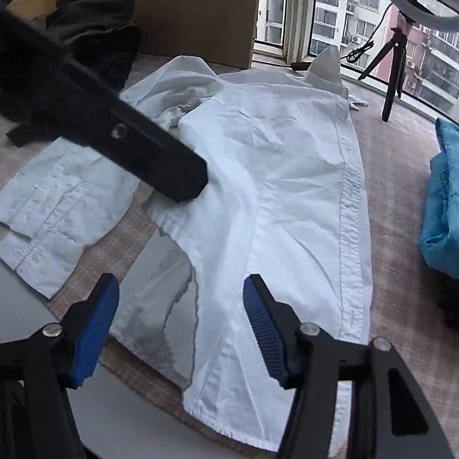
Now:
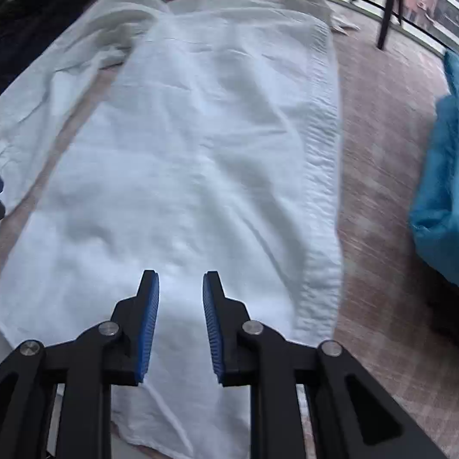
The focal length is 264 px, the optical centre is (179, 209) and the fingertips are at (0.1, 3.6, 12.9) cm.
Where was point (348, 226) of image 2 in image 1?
[378, 256]
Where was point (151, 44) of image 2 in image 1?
[218, 108]
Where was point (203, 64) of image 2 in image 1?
[260, 127]
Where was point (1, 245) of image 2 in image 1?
[83, 272]
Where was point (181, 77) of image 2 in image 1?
[246, 137]
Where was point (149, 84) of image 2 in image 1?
[222, 140]
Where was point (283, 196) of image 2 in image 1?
[324, 228]
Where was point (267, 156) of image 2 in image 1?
[311, 199]
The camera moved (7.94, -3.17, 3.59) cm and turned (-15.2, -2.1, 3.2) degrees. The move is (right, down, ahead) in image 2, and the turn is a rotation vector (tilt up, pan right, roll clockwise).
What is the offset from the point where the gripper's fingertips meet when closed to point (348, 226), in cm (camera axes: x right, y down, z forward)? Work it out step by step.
Match in image 1: (378, 256)
Lens distortion: too large to triangulate
Depth by eye ≈ 16.0 cm
Right of the camera ≈ 12.0 cm
Down from the camera ≈ 1.2 cm
Offset = (right, down, depth) − fingertips = (12.0, 1.2, 16.0) − (0.1, 3.6, 12.9) = (11.9, -2.4, 3.1) cm
Would closing now pinch that exact spot? no
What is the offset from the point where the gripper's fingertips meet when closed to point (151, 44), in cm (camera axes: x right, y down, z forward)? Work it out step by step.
Match in image 1: (218, 108)
Lens distortion: too large to triangulate
Depth by eye ≈ 22.8 cm
Right of the camera ≈ -2.8 cm
Down from the camera ≈ -16.6 cm
Offset = (right, down, depth) − fingertips = (-2.8, -16.6, 22.8) − (0.1, 3.6, 12.9) = (-2.9, -20.2, 9.9) cm
Would closing now pinch that exact spot? no
